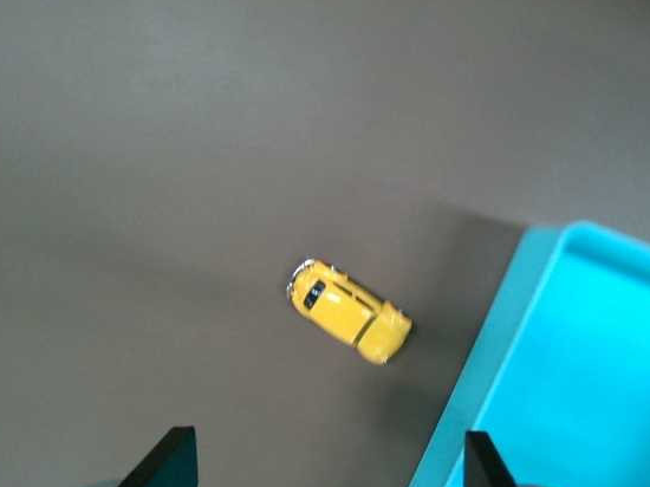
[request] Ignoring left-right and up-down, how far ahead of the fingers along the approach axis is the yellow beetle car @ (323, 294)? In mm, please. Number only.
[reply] 207
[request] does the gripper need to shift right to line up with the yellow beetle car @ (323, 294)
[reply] No
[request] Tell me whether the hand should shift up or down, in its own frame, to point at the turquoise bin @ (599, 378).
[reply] down
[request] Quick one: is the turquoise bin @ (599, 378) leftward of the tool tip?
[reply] No
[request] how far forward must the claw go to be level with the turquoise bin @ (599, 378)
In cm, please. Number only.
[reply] 23.3
